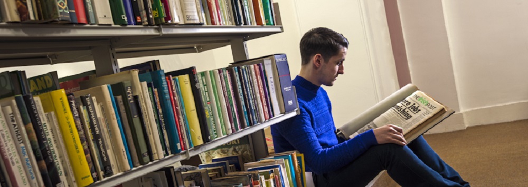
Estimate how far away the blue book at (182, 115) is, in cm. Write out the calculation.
Edges: (174, 76), (190, 147)
Physical size ≈ 21.5 cm
Size in the image = √((190 − 174)² + (147 − 76)²) = 73 px
Focal length ≈ 500 px
Distance from the camera = focal length × physical size / size in the image = 500 × 21.5 / 73 = 147.3 cm
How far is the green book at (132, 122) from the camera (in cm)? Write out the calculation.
Edges: (119, 82), (144, 164)
Physical size ≈ 22.2 cm
Size in the image = √((144 − 119)² + (164 − 82)²) = 86 px
Distance from the camera = focal length × physical size / size in the image = 500 × 22.2 / 86 = 129.1 cm
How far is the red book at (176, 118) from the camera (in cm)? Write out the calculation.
Edges: (168, 76), (184, 149)
Physical size ≈ 21.8 cm
Size in the image = √((184 − 168)² + (149 − 76)²) = 75 px
Distance from the camera = focal length × physical size / size in the image = 500 × 21.8 / 75 = 145.3 cm
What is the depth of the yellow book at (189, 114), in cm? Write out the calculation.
Edges: (182, 75), (199, 145)
Physical size ≈ 22.0 cm
Size in the image = √((199 − 182)² + (145 − 75)²) = 72 px
Distance from the camera = focal length × physical size / size in the image = 500 × 22.0 / 72 = 152.8 cm
